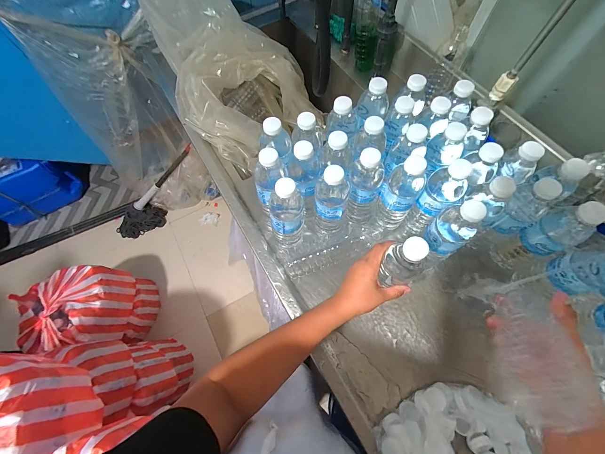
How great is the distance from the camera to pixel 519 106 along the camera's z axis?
2.088 feet

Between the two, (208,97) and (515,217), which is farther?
(208,97)

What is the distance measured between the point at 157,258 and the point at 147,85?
85.1 cm

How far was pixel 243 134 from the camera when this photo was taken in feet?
2.18

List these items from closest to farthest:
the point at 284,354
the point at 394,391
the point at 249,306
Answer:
the point at 284,354
the point at 394,391
the point at 249,306

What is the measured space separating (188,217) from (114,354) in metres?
0.86

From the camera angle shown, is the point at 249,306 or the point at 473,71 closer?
the point at 473,71

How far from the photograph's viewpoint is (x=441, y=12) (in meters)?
0.67

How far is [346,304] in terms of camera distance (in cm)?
41.5

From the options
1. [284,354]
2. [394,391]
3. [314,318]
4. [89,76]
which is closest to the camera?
[284,354]

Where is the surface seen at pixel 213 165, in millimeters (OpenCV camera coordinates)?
(-221, -152, 664)

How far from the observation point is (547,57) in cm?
56.1

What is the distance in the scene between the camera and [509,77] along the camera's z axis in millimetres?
468

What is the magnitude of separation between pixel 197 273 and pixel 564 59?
5.205 feet

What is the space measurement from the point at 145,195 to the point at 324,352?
1.44m

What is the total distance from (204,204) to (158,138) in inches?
17.40

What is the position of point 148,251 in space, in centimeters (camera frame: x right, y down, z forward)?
(-85.1, 13.4, 148.6)

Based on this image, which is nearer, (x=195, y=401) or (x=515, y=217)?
(x=195, y=401)

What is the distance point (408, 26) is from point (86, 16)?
3.311ft

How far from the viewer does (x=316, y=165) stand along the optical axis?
0.48m

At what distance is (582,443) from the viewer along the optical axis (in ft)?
0.88

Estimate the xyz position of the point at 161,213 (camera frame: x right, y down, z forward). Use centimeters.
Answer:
(-84.0, -8.0, 159.4)

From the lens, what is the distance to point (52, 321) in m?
0.96
